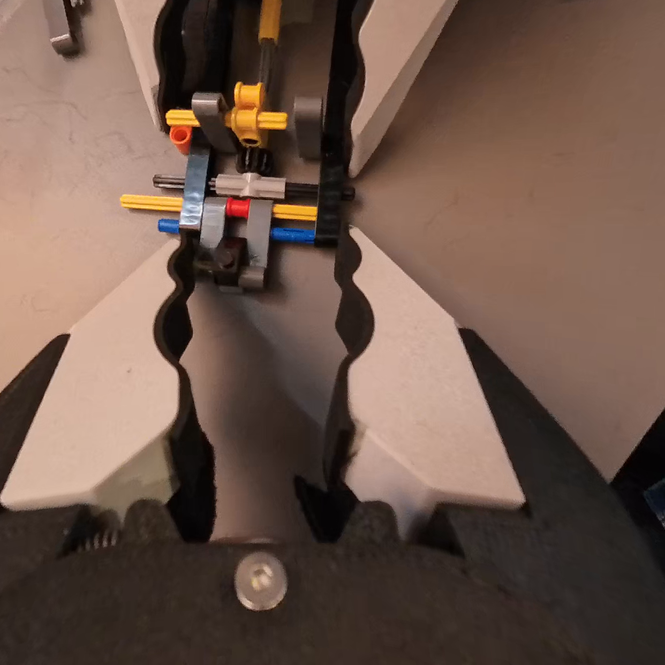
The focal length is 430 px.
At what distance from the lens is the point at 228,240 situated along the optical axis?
134 mm

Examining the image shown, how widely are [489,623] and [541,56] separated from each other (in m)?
0.178

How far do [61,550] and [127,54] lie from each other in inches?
6.56

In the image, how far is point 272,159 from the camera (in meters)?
0.143

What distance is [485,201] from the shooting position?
0.515 ft

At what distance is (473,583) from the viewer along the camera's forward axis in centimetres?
5.6

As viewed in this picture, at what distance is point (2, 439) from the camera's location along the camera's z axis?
6.4 centimetres

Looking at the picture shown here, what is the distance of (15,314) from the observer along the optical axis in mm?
140

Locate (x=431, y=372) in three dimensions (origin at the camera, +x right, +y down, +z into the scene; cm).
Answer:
(1.8, 0.6, 8.7)

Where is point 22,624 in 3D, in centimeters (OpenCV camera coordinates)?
(-3.3, 3.1, 4.5)

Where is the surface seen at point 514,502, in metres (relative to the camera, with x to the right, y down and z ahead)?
(0.024, 0.023, 0.069)

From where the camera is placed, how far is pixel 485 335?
0.157m

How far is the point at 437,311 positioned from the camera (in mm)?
102

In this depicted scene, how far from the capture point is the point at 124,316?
8.9 cm
